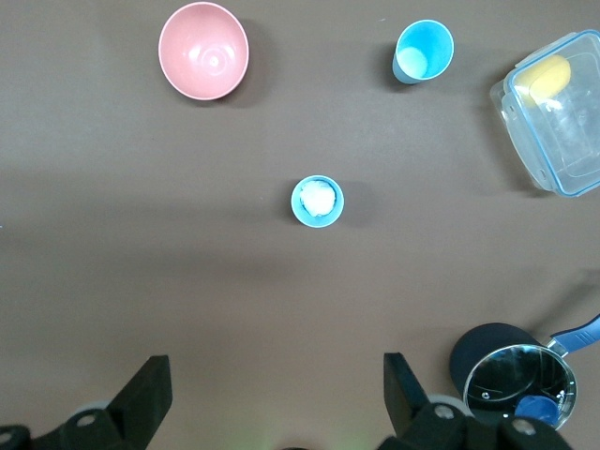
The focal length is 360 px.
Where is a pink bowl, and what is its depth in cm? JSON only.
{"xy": [202, 44], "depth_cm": 56.3}
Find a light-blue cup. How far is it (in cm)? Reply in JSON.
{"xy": [424, 53], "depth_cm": 55.3}
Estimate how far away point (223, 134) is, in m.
0.599
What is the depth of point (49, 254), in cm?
65.7
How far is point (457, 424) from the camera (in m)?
0.099
